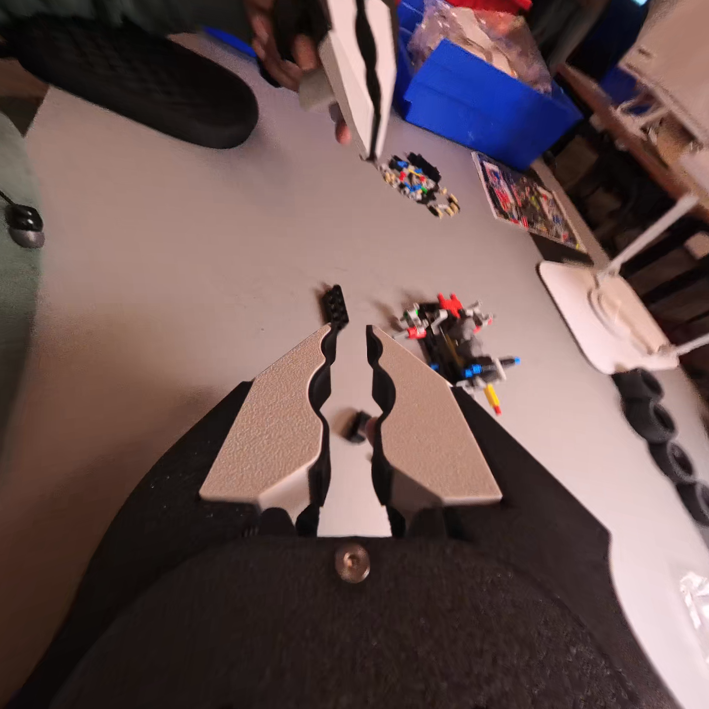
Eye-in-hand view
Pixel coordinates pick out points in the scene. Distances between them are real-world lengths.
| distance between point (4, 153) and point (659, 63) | 61.5 cm |
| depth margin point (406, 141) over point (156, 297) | 24.2 cm |
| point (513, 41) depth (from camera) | 51.1 cm |
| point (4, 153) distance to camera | 19.0 cm |
